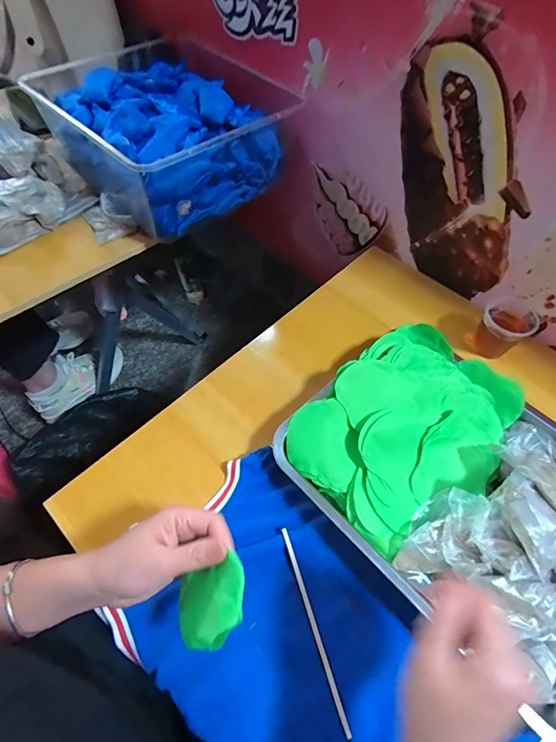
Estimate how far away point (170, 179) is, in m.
0.587
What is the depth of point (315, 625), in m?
0.349
